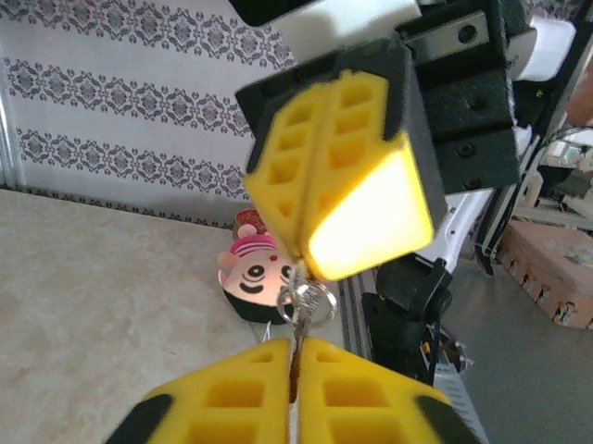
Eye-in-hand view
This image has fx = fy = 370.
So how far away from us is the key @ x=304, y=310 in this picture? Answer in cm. Approximately 9.1 centimetres.
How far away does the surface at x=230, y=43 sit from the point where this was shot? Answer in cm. 64.3 centimetres, roughly.
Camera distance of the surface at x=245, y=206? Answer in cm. Somewhere near 78.6 centimetres.
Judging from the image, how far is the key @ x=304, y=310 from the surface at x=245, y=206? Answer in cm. Approximately 70.5 centimetres.
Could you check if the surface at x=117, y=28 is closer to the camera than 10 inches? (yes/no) No
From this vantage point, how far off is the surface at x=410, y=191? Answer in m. Depth: 0.094 metres.
